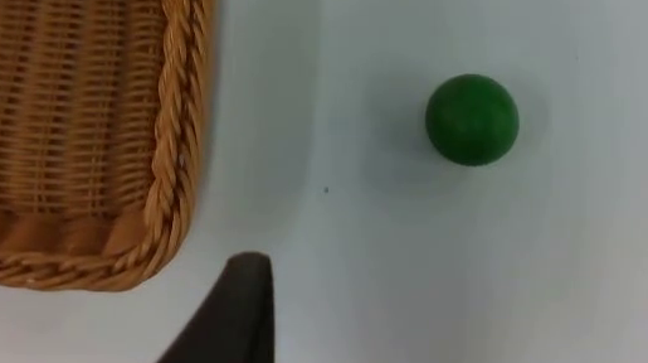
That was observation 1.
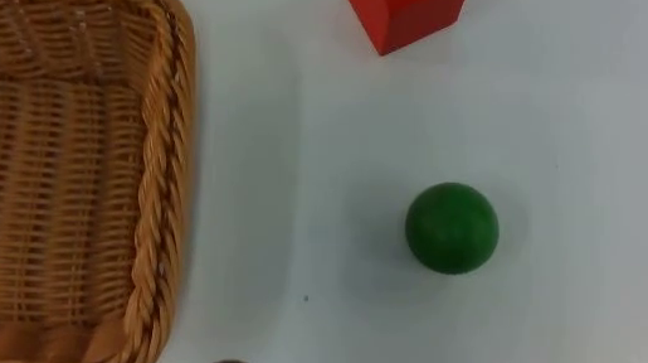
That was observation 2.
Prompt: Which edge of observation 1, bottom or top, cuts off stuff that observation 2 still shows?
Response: Top

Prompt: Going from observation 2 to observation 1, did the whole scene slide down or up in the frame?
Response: Up

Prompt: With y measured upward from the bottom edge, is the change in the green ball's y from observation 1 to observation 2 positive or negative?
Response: Negative

